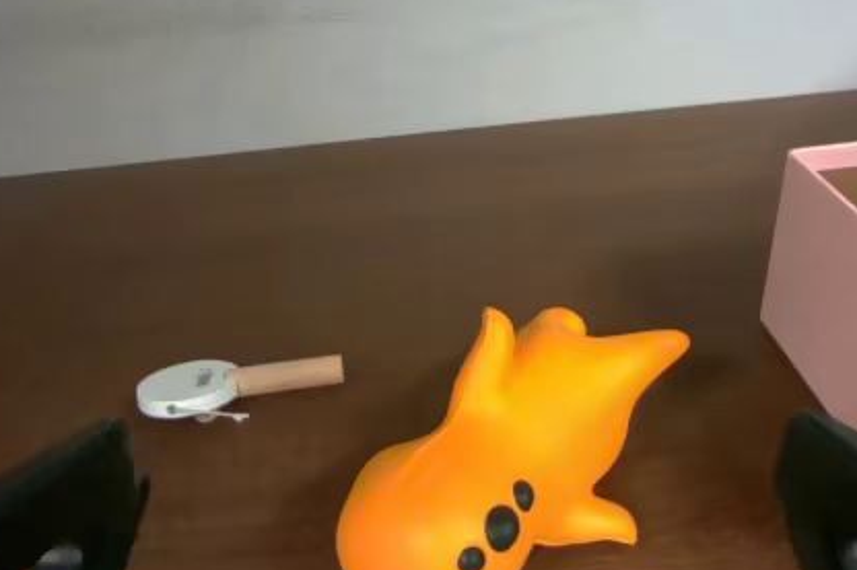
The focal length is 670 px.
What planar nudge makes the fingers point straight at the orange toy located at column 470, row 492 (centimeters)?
right 0.2 and down 10.2
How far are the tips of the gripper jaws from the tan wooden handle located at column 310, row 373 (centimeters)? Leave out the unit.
26.2
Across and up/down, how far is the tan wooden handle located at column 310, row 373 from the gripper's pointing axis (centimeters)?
left 7.9 and down 15.1
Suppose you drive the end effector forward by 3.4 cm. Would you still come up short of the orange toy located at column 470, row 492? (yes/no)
Yes.
